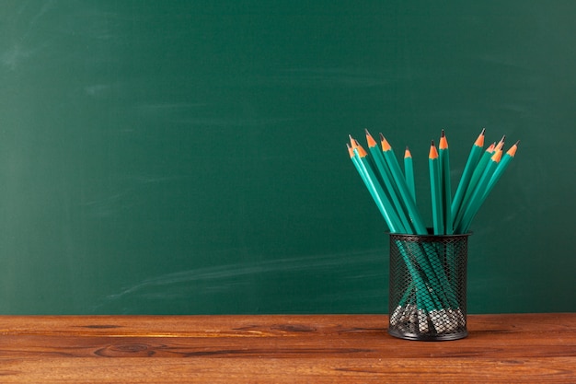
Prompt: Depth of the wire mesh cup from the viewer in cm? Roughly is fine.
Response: 91 centimetres

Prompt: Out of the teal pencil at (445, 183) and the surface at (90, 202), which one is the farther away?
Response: the surface at (90, 202)

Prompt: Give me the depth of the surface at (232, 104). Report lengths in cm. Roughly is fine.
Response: 108 centimetres

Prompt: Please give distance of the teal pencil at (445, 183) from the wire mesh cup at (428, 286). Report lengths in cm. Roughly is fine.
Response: 10 centimetres

